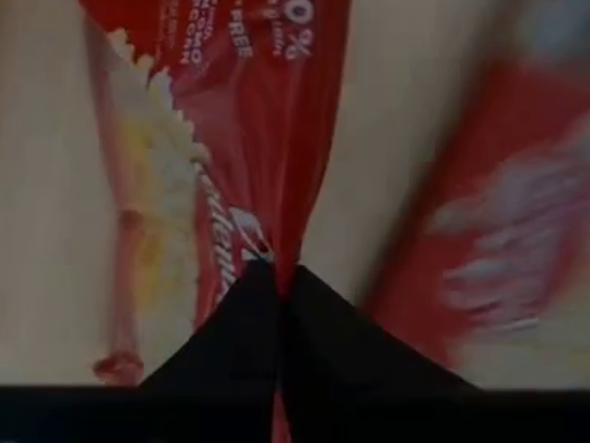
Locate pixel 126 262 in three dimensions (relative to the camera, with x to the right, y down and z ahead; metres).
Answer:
(-0.055, 0.014, 0.167)

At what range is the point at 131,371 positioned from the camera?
0.591 ft

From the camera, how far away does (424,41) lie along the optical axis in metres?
0.140

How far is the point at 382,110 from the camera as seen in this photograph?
0.484 ft

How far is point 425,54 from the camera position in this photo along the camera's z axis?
14.2 cm

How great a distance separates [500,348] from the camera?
0.584 feet

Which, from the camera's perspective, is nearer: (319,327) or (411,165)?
(319,327)

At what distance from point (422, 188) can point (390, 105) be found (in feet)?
0.089

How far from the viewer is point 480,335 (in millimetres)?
176

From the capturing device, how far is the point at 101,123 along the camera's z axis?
0.153 meters

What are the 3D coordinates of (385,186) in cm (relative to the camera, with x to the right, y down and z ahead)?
(2.6, -1.0, 15.7)

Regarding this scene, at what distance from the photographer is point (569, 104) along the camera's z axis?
15.1cm

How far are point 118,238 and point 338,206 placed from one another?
7.1 cm

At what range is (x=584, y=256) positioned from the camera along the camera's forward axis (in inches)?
6.58

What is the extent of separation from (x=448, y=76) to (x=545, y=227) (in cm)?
5.5

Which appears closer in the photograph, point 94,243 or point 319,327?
point 319,327

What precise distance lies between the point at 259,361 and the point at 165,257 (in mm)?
106

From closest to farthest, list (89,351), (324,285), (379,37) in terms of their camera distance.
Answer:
(324,285), (379,37), (89,351)

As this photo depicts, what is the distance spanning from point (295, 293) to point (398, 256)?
0.083m

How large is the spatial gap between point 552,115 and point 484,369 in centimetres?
8.3

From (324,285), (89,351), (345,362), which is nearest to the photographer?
(345,362)

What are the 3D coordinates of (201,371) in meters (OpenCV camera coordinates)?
(-0.011, 0.018, 0.062)

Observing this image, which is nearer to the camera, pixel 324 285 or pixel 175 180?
pixel 324 285
